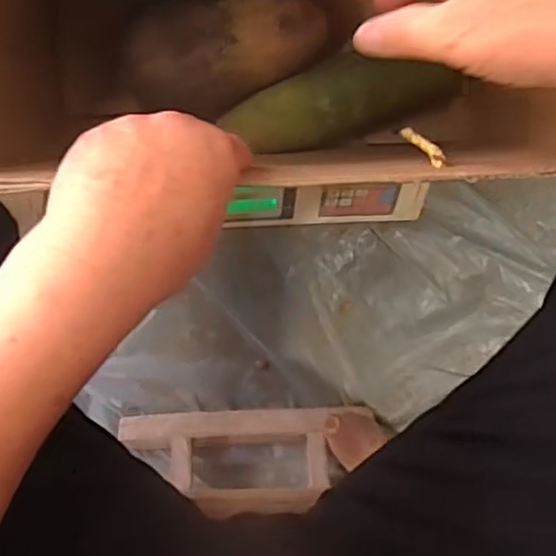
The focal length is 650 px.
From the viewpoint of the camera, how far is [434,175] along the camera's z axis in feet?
1.02

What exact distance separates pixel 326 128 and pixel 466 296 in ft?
1.01

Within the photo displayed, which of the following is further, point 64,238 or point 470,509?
point 470,509

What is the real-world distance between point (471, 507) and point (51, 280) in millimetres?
311

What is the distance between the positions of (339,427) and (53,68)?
16.24 inches

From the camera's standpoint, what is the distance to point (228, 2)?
0.46m

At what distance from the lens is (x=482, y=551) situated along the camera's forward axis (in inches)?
16.21

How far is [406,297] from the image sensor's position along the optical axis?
0.70 meters

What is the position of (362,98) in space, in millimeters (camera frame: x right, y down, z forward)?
(66, -140, 487)

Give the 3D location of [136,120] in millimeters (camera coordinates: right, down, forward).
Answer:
(-61, -69, 277)

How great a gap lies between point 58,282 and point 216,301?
0.46 metres

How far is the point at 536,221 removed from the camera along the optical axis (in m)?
0.69

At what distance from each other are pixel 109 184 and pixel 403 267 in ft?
1.59

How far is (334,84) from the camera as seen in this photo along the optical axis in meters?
0.48

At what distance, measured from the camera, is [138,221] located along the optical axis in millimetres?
249

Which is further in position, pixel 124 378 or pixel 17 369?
pixel 124 378

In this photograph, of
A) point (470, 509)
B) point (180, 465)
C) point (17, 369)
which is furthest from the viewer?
point (180, 465)

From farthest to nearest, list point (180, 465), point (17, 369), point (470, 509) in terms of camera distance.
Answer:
point (180, 465), point (470, 509), point (17, 369)

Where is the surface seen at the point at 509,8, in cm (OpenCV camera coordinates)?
(8.8, -10.3, 23.4)

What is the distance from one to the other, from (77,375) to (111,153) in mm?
91

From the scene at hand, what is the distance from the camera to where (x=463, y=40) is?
25.2 cm

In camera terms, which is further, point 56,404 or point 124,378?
point 124,378

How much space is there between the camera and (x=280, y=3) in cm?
46.0
